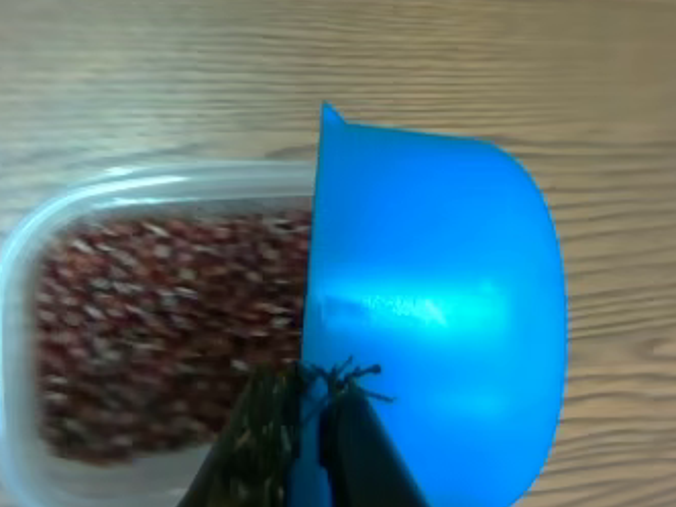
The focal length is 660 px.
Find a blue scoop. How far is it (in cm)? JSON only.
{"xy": [438, 302], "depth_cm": 10.5}
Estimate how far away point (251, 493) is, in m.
0.061
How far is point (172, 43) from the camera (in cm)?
30.8
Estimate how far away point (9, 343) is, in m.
0.202
